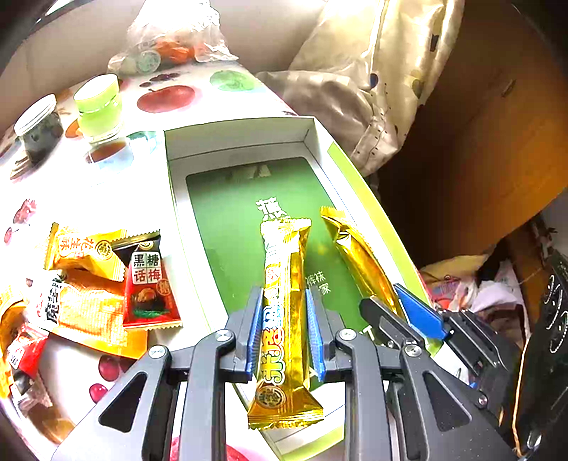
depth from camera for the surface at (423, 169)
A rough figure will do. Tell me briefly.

67 cm from the camera.

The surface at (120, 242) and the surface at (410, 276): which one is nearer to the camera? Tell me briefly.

The surface at (120, 242) is closest.

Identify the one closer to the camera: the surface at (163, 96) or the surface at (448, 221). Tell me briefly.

The surface at (163, 96) is the nearer one.

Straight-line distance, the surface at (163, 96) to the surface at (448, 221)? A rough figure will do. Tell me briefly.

91 cm or so.

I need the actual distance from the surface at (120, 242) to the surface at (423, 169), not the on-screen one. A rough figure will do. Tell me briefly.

Best guess: 88 cm.

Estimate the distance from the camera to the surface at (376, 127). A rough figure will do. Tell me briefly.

The surface at (376, 127) sits about 46 cm away.

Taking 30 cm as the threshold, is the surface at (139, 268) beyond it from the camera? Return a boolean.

False

